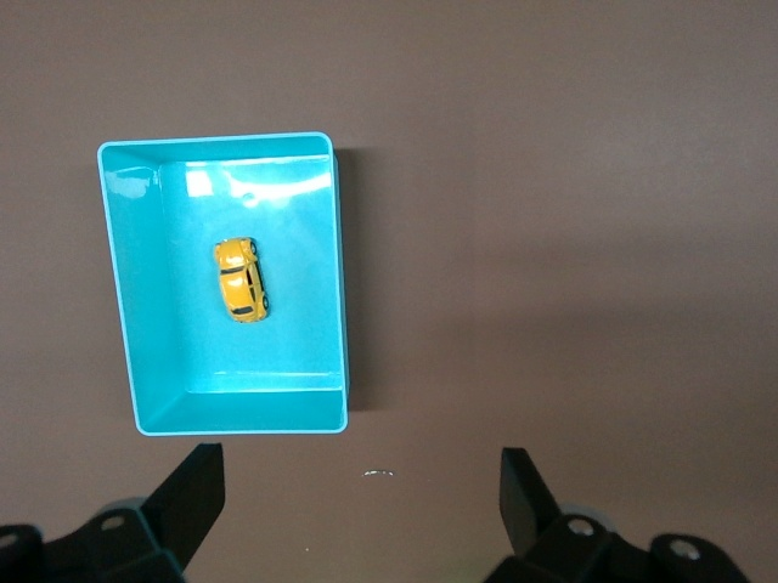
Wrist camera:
**Question:** If I pad the canvas so the turquoise bin at pixel column 142, row 364 ends up centred, which side needs no padding, left or right?
A. left B. right
**Answer:** B

**Question:** If a cloth is pulled across the picture starting from the left edge, which gets covered first: the small pale scrap at pixel column 379, row 471 or the yellow beetle car at pixel column 241, row 279?
A. the small pale scrap B. the yellow beetle car
**Answer:** B

**Question:** A tight bounding box around the yellow beetle car at pixel column 241, row 279 must grow to also include the small pale scrap at pixel column 379, row 471. Which side edge has to be pushed outward, the left or right one?
A. left B. right
**Answer:** B

